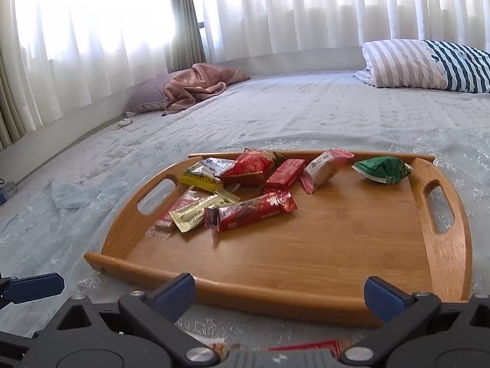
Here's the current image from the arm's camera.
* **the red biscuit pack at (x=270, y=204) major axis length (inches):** 3.8
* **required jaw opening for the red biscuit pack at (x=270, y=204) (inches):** 1.0
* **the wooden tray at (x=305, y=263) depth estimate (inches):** 9.0
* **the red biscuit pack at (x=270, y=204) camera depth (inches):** 11.1
